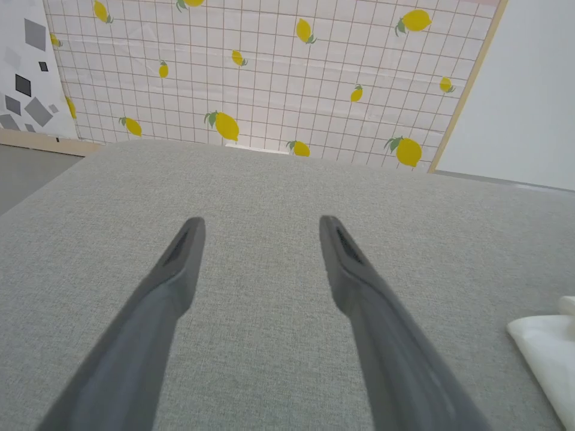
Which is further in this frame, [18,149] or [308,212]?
[18,149]

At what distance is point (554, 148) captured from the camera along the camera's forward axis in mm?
1126

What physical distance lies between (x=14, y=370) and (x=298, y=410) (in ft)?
0.610

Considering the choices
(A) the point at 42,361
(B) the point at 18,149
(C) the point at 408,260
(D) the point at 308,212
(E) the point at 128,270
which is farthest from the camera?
(B) the point at 18,149

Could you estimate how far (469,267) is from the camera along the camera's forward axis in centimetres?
29.7

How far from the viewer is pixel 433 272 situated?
0.286 metres

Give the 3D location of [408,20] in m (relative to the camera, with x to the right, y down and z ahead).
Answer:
(0.309, -0.503, 0.768)

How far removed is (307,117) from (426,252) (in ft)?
2.349

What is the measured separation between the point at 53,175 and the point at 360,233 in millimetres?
1113

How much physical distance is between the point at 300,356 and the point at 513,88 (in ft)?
3.930

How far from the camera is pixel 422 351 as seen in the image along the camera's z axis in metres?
0.069

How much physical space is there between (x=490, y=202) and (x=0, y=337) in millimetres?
527

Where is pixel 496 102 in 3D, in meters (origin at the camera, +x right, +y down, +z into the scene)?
(0.695, -0.379, 1.042)

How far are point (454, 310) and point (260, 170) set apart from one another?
0.275 meters

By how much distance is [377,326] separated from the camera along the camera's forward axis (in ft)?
0.252

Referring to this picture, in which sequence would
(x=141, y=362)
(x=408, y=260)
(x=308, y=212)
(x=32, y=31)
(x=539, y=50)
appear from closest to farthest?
1. (x=141, y=362)
2. (x=408, y=260)
3. (x=308, y=212)
4. (x=32, y=31)
5. (x=539, y=50)

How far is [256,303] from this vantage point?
0.779 ft

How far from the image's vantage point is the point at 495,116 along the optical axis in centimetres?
107.0

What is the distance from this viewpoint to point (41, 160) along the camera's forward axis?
102.7cm

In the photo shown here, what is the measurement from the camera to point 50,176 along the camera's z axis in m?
0.935

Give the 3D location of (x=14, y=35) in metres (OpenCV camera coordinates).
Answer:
(-0.869, -0.579, 0.790)

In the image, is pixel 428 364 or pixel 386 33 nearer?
pixel 428 364

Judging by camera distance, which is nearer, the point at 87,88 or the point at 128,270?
the point at 128,270
